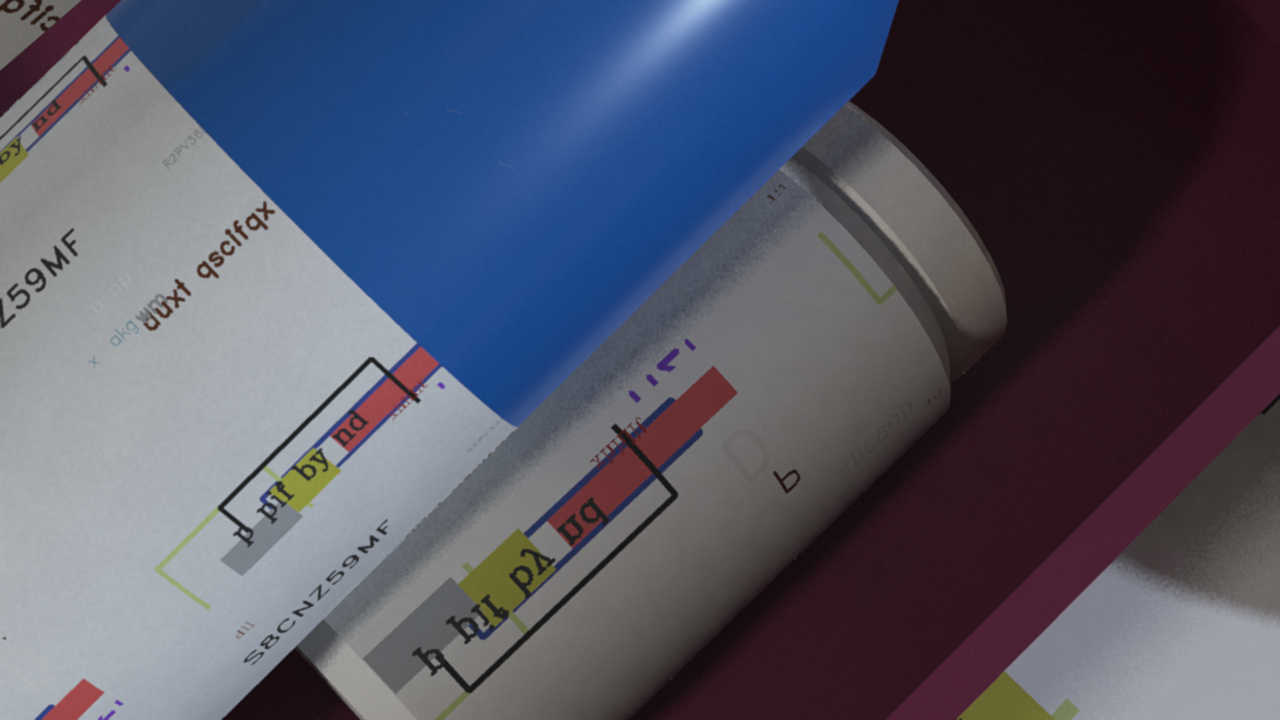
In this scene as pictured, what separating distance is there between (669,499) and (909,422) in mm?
51

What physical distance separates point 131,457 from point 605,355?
101 mm

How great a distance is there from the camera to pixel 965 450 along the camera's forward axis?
0.459 meters

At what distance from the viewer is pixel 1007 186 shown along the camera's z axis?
0.475m

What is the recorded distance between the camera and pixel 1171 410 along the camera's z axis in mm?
462

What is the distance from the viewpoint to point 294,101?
0.311m

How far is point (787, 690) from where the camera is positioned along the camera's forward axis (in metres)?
0.446

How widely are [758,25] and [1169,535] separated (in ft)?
0.599

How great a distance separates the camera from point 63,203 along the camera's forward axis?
0.315 meters

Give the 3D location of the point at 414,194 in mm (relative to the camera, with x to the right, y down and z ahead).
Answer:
(-31, -22, 312)

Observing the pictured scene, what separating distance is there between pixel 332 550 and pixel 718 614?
3.68 inches

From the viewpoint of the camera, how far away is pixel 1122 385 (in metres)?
0.463

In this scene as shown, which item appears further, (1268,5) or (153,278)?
(1268,5)

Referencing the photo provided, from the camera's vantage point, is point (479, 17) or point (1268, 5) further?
point (1268, 5)

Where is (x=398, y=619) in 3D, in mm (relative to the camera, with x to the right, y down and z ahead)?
(-39, 42, 376)

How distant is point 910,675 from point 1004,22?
5.51 inches

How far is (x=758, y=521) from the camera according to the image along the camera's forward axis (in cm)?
39.6

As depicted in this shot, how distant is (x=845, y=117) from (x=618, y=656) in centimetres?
10.2

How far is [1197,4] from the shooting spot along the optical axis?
0.487 metres

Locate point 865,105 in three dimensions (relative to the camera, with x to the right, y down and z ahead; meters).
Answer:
(0.047, -0.053, 0.480)
